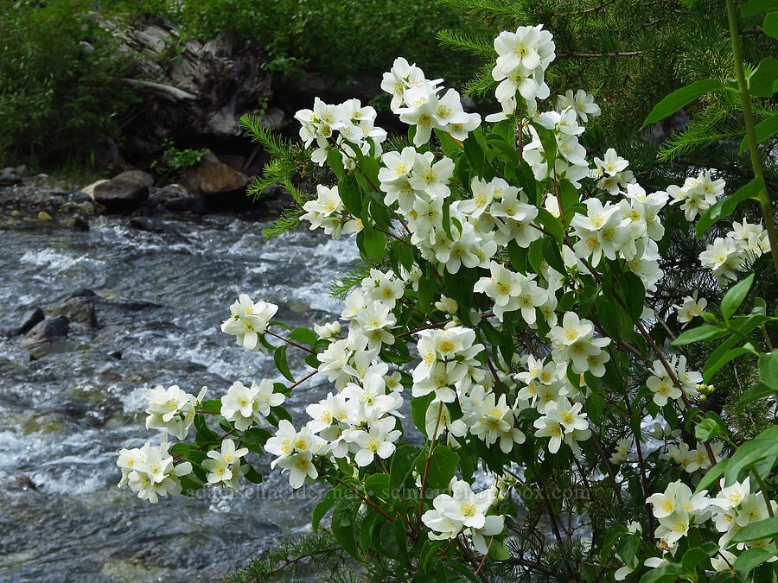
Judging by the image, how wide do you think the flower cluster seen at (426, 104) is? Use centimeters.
5.8 centimeters

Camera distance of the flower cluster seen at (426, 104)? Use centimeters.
97.5 centimeters

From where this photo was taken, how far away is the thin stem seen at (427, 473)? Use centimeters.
98.2 centimeters

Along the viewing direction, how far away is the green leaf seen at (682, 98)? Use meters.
0.798 meters

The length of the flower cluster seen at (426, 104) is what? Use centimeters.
8.7 centimeters

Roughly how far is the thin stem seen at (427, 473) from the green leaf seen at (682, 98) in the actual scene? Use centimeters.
37.8 centimeters

